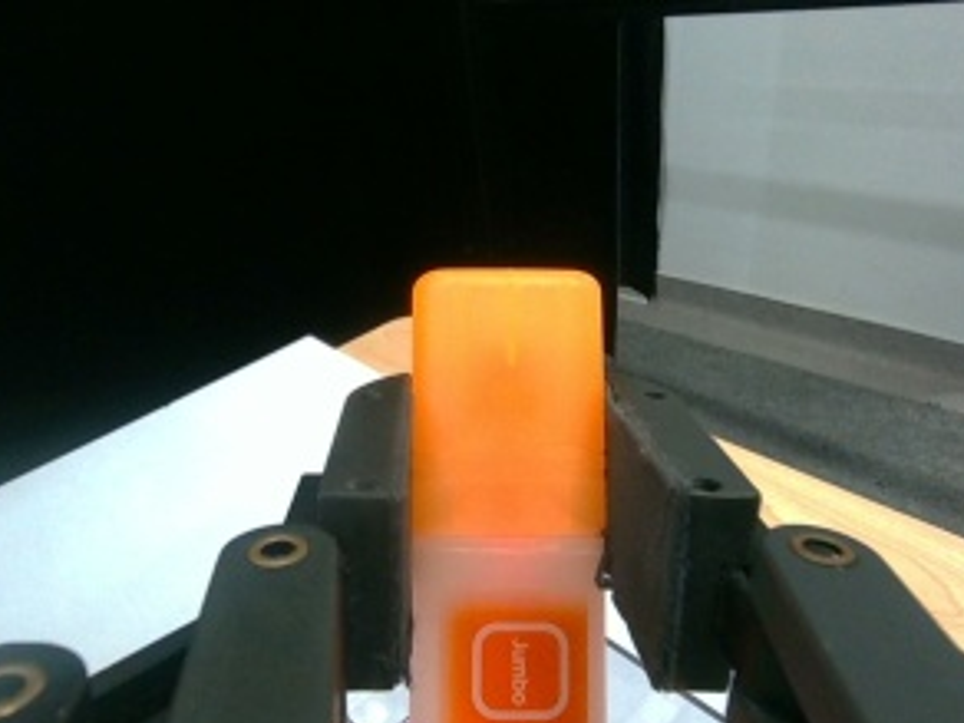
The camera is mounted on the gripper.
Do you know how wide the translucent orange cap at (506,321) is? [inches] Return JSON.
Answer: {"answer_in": 1.0}
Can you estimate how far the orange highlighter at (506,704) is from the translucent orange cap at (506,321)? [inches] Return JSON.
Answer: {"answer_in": 1.9}
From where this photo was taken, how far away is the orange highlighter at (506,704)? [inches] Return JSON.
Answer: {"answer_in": 3.5}
